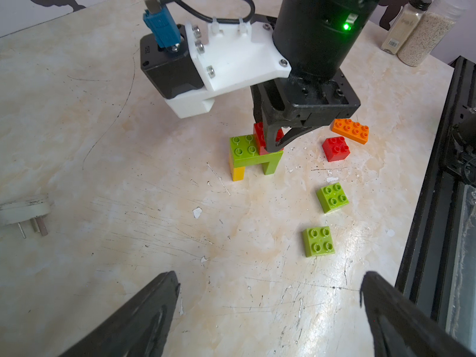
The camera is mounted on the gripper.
The side of the gripper that the small green brick at pixel <318, 242> is on is the right.
The forward distance from the fingertips along the gripper's axis to the small green brick at pixel <318, 242> is 12.2 cm.
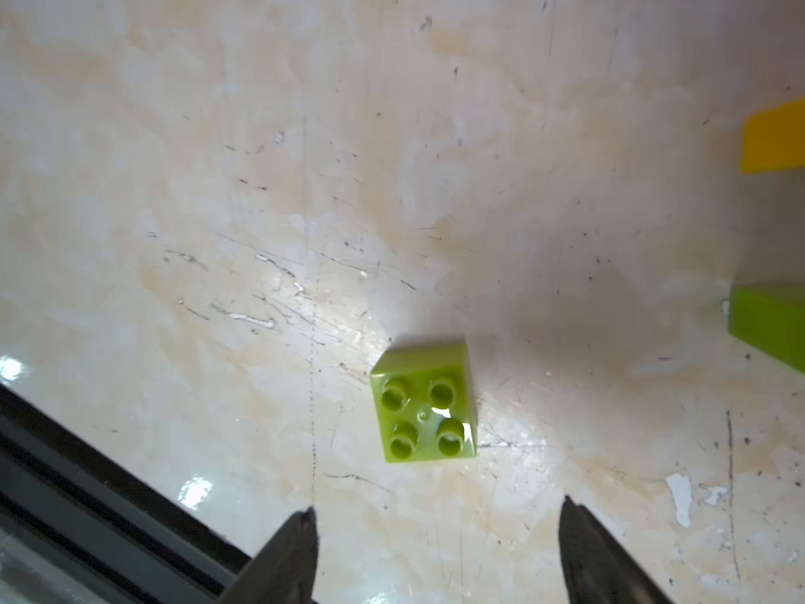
The forward distance from the fingertips along the gripper's axis to the small green brick at pixel <417, 377> is 4.1 cm.
